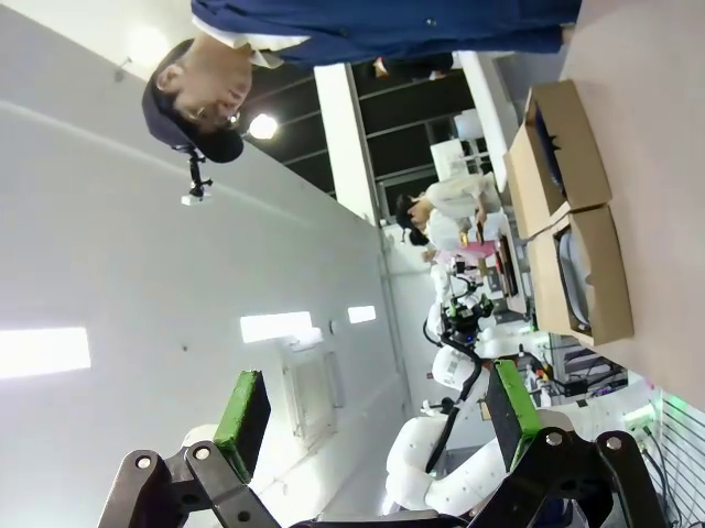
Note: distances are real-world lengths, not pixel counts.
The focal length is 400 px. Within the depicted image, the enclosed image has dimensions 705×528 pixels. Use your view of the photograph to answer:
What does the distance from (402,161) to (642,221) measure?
629.2 cm

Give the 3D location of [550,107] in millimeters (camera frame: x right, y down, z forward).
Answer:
(362, -302, 633)

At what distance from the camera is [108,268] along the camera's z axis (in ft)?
5.466

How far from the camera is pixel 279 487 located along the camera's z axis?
2.420 meters

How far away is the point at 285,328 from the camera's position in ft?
10.061

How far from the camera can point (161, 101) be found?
0.650m

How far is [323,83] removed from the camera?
665.9 centimetres

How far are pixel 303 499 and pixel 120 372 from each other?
175.5 cm

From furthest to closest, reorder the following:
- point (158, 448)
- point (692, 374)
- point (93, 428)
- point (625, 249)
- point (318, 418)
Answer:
point (318, 418), point (158, 448), point (93, 428), point (625, 249), point (692, 374)

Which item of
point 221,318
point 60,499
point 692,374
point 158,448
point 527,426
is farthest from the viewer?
point 221,318

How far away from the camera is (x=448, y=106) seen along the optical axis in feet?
20.759

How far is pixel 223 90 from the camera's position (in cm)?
64.8

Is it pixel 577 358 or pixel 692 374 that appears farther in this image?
pixel 577 358

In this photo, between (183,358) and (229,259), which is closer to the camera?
(183,358)

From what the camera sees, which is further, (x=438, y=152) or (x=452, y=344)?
(x=438, y=152)

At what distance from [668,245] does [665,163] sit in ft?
0.376

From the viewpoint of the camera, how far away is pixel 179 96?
0.645 meters

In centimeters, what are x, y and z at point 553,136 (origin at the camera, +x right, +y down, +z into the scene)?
(36.0, -24.2, 63.0)

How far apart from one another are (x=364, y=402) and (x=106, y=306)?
314.1 cm

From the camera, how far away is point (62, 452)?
1.200 meters

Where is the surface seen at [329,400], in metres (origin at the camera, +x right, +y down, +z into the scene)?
(-0.196, 1.135, 3.424)

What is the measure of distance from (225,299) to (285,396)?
2.885 feet

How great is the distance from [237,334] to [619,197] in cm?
235.2
